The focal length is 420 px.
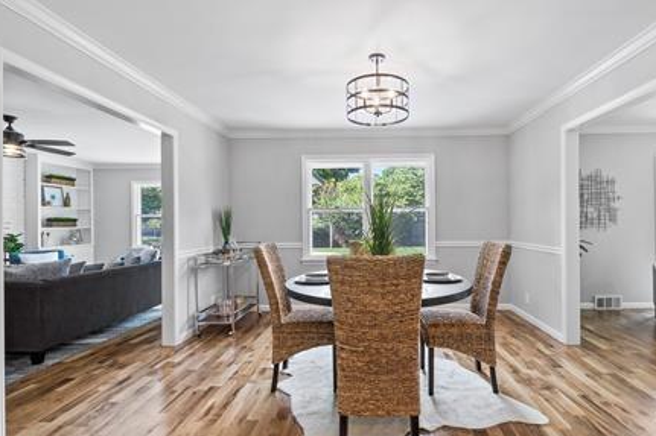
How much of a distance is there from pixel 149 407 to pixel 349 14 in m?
2.74

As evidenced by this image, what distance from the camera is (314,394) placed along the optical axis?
292cm

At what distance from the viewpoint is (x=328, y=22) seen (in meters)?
2.61

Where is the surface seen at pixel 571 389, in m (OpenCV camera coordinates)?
(1.70, 1.20, 2.78)

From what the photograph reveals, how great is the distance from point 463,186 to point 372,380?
12.9 ft

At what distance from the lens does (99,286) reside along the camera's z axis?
177 inches

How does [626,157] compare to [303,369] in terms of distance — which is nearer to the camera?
[303,369]

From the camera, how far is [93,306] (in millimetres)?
4407

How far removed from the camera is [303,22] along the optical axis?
2624mm

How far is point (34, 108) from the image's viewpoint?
4943 mm

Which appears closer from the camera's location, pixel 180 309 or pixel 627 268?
pixel 180 309

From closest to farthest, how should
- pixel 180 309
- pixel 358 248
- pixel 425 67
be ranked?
pixel 358 248
pixel 425 67
pixel 180 309

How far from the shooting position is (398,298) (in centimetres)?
198

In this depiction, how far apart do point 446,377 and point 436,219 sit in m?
2.75

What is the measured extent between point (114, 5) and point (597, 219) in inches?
225

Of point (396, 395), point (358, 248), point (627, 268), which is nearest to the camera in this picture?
point (396, 395)

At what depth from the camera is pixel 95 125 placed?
568 cm

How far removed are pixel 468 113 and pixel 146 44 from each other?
3.23 m

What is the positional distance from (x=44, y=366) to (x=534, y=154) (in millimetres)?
5110

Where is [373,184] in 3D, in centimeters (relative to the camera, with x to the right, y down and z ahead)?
(63, -45, 562)

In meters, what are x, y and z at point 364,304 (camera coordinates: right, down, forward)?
(0.18, 0.41, 2.01)

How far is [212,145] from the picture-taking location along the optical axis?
5282 mm

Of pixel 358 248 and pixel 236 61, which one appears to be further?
pixel 236 61
